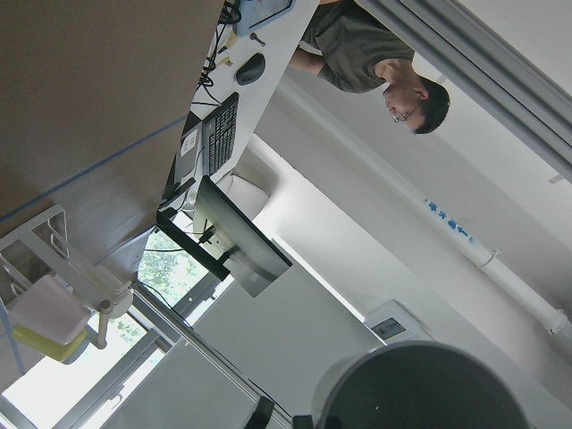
Query: Tell me the distance from the camera to the point at x=264, y=43. Tell me briefly.
Result: Roughly 103.7cm.
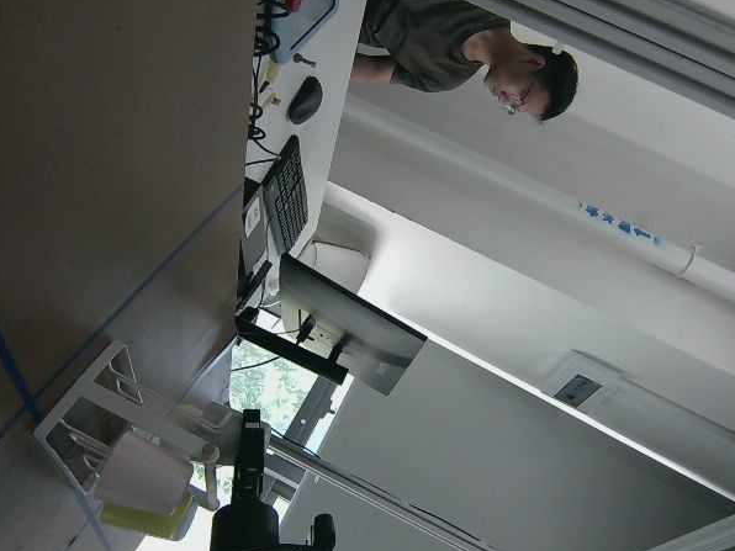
Query: Tell me the distance from the camera to the point at x=514, y=4. Tell me briefly.
Result: Roughly 49.4cm.
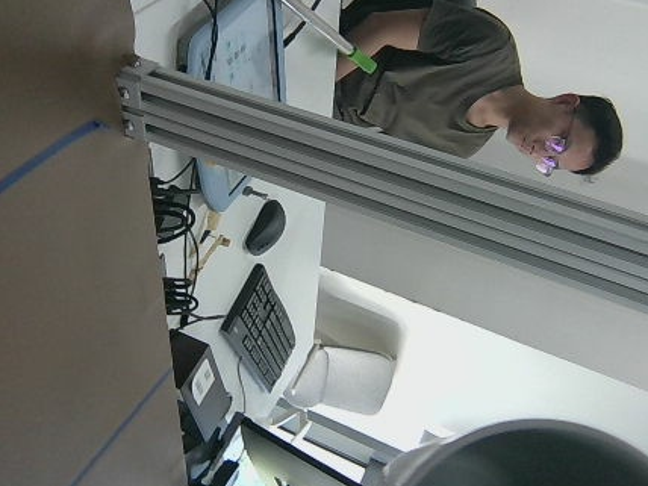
Query: Tell me the distance from the camera to the point at x=317, y=224. Tell me briefly.
Result: Roughly 155.4cm.
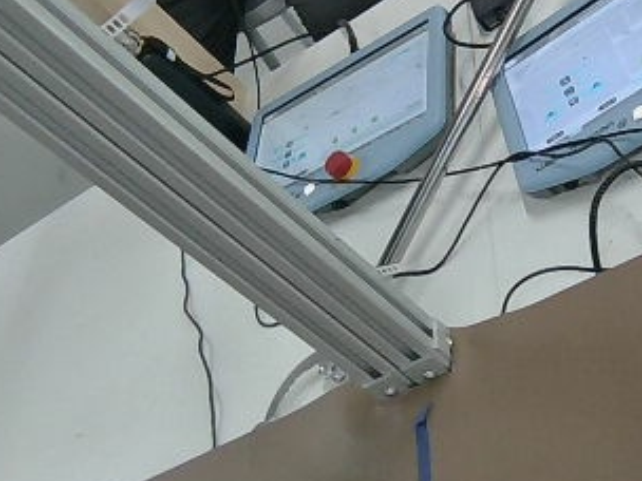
Query: Tell me the distance from the camera to the point at x=429, y=361. Tell me briefly.
Result: Roughly 64.7cm.
